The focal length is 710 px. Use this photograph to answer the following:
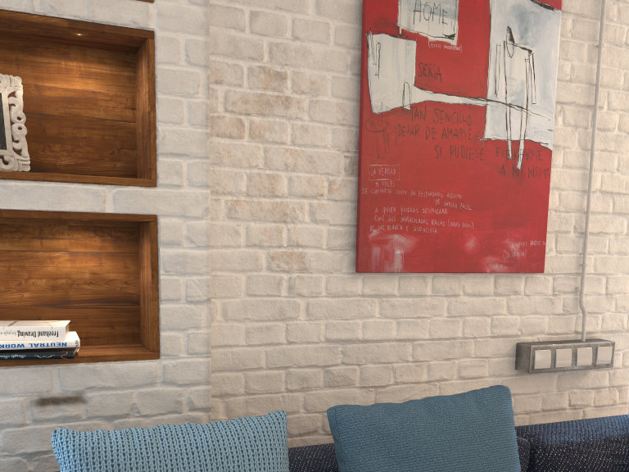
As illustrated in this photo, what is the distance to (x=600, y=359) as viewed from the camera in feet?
8.49

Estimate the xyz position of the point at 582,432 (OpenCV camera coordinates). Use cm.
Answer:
(84, 61, 215)

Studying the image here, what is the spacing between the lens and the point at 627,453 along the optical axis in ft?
7.03

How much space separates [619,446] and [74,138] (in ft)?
6.02

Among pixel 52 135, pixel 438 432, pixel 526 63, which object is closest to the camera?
pixel 438 432

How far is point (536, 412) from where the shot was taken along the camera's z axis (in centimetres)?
258

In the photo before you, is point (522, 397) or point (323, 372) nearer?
point (323, 372)

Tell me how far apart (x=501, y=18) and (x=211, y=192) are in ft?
3.69

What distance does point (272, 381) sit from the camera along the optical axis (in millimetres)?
2164

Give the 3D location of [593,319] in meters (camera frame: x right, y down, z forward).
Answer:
(1.06, 0.31, 2.68)

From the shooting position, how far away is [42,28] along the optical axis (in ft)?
5.91

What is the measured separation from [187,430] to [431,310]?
1.09 metres

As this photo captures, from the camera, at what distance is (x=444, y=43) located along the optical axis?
2362 mm

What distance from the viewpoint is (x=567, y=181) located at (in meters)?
2.61

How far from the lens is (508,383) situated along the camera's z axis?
99.3 inches

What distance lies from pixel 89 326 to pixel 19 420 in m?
0.33

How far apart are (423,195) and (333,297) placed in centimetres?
44

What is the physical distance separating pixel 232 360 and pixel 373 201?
655 mm

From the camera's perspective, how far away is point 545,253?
8.47 feet

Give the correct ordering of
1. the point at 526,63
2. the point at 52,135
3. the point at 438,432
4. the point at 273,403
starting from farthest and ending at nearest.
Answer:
the point at 526,63 → the point at 273,403 → the point at 52,135 → the point at 438,432

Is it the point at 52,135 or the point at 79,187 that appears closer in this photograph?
the point at 79,187

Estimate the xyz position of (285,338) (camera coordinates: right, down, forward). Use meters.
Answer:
(-0.09, 0.32, 2.18)

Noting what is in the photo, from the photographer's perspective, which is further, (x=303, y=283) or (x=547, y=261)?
(x=547, y=261)
